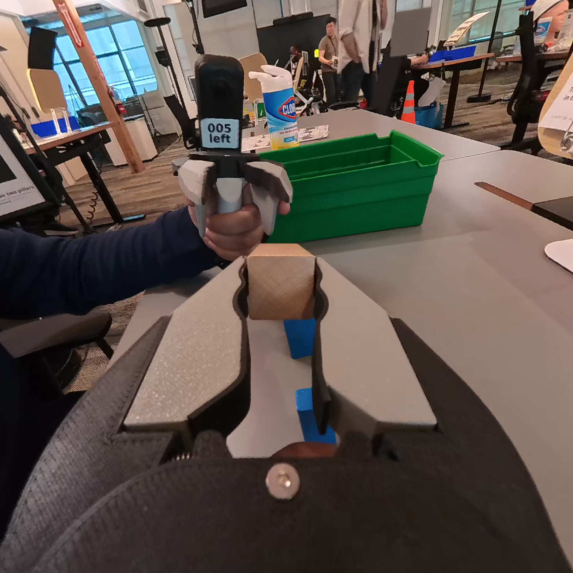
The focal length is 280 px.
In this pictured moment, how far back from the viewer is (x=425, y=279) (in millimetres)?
340

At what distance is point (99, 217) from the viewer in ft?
10.467

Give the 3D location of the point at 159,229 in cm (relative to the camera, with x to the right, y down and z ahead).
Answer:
(-17.5, -7.8, 38.2)

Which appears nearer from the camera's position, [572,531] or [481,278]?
[572,531]

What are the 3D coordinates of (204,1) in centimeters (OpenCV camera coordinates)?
(-38.7, -132.5, 131.1)

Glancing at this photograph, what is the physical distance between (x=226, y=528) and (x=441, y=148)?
0.897 metres

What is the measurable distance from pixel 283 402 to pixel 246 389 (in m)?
0.178

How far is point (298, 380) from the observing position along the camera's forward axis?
255 millimetres

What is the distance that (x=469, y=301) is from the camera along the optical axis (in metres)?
0.301

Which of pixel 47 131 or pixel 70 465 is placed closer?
pixel 70 465

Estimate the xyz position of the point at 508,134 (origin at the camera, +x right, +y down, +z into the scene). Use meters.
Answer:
(2.547, -1.740, 3.309)

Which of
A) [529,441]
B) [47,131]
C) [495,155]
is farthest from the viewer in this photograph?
[47,131]

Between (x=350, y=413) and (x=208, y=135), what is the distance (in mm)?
315

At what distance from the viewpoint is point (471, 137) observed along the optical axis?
349.8cm

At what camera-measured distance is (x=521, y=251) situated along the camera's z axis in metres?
0.354

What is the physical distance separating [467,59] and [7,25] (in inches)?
247.82

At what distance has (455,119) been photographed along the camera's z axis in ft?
14.145

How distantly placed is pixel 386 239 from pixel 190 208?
0.917 ft

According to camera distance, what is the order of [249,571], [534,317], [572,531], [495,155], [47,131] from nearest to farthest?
[249,571] < [572,531] < [534,317] < [495,155] < [47,131]

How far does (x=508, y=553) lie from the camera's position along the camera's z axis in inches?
1.67

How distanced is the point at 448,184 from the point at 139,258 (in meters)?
0.564

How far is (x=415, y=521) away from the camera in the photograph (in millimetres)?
45
